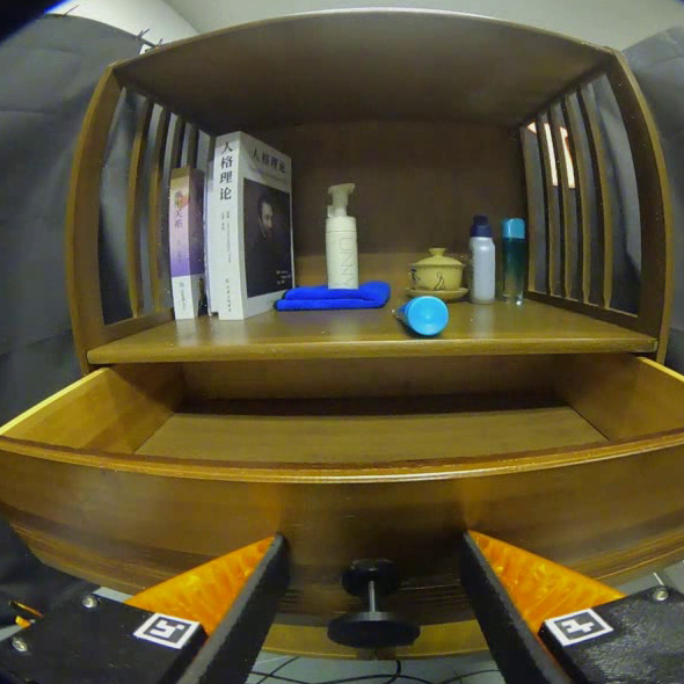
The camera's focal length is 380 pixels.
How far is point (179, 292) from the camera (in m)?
0.445
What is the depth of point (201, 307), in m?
0.471
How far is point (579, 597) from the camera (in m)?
0.078
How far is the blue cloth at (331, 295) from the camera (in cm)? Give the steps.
Real size ≈ 14.0 cm
Endpoints: (281, 298), (389, 293)
Size in pixels = √((389 − 281)² + (298 − 293)²) = 108 px
Distance = focal length × real size / size in pixels = 380 × 14.0 / 108 = 49.3 cm
